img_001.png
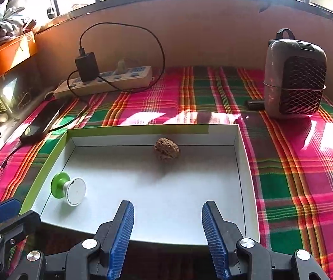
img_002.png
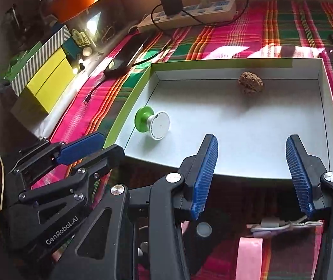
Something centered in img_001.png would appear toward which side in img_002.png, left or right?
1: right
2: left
1: right
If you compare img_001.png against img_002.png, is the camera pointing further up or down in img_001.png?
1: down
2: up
2: up
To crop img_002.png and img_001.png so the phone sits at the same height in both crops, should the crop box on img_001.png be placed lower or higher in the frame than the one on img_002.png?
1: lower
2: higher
1: lower
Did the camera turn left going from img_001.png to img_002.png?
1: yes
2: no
1: yes
